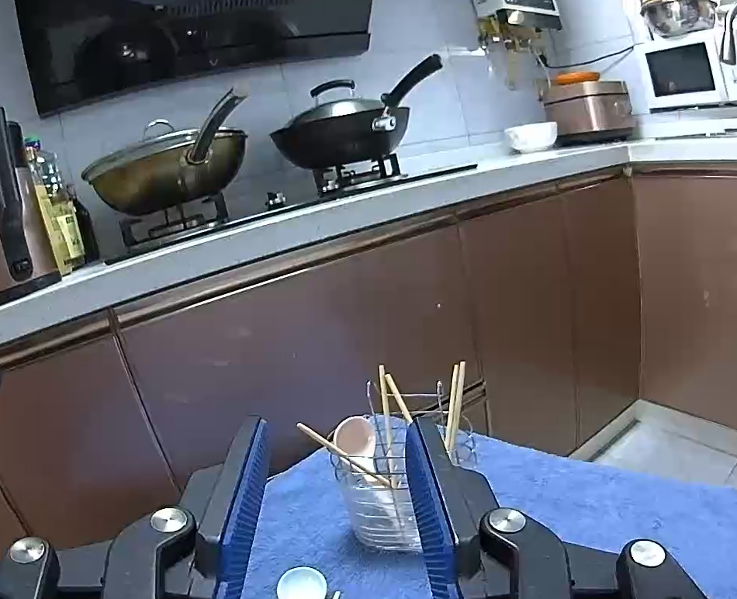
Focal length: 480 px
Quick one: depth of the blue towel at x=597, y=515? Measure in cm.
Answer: 44.4
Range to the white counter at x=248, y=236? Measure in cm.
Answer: 63.3
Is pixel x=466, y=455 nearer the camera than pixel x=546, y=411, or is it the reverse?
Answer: pixel x=466, y=455
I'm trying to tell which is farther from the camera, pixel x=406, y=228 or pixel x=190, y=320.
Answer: pixel x=406, y=228
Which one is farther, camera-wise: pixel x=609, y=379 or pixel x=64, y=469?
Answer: pixel x=609, y=379
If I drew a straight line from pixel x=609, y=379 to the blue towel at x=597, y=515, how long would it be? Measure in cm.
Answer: 78.8
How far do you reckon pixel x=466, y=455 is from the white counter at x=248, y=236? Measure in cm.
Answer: 40.2
